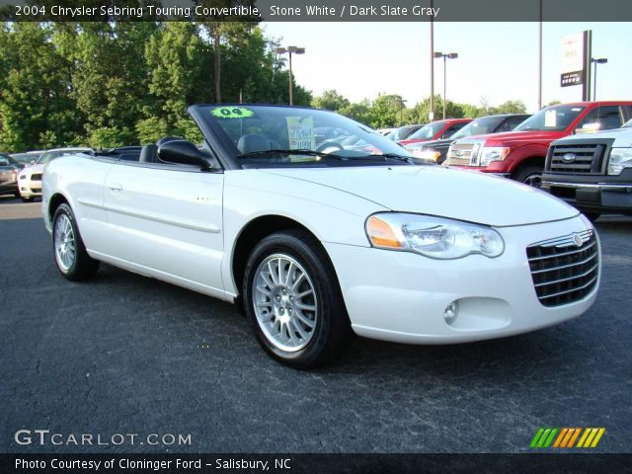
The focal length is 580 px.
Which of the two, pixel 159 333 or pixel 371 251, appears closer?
pixel 371 251

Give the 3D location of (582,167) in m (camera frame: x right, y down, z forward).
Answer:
(3.43, -0.90, 7.46)

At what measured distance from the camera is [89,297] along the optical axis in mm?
4652

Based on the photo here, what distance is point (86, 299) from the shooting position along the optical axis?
459cm

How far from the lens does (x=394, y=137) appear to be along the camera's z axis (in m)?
18.6

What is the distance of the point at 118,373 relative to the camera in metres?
3.10

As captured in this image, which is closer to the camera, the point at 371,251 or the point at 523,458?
the point at 523,458

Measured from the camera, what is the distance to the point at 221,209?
3.42 meters

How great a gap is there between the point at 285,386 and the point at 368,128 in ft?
8.02

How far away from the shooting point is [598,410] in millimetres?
2598

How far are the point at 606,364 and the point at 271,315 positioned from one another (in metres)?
1.84

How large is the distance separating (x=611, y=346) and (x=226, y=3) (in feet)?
172

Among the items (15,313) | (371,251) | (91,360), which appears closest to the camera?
(371,251)

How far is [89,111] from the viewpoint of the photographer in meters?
47.5

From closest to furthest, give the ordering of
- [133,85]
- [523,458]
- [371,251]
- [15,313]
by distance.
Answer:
[523,458]
[371,251]
[15,313]
[133,85]

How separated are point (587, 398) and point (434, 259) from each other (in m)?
0.99

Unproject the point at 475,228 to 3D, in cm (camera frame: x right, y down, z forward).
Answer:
(75, -4, 272)

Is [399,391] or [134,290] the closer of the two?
[399,391]

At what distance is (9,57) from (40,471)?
171ft

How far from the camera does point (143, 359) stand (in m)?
3.30

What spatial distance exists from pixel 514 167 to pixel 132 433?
7794 mm

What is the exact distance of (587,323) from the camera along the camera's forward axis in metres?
3.79

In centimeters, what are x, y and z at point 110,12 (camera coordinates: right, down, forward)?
(-1757, -1917, 4950)
